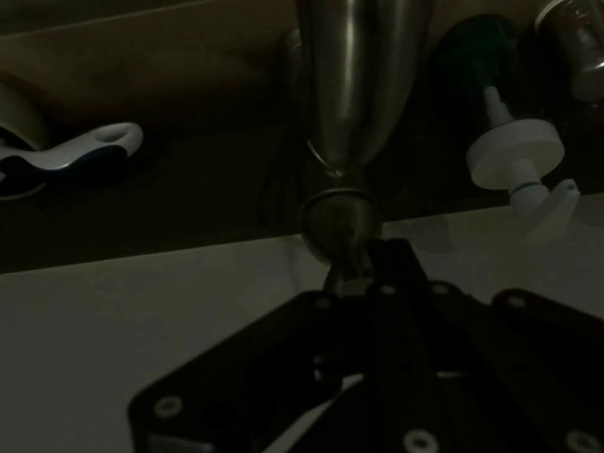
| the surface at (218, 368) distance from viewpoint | 9.5 cm |
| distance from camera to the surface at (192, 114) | 41.6 cm |
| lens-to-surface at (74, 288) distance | 42.6 cm |
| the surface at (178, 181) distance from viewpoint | 43.4 cm |
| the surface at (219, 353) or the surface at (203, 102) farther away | the surface at (203, 102) |
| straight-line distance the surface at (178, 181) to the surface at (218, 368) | 36.0 cm |
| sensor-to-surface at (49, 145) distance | 38.9 cm |
